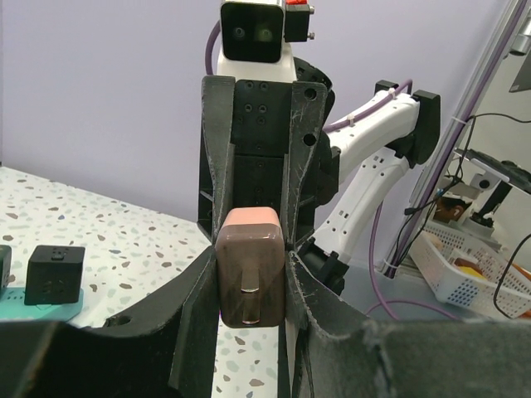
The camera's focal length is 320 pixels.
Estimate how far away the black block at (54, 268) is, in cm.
41.9
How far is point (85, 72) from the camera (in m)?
0.740
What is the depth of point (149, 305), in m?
0.083
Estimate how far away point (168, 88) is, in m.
0.745
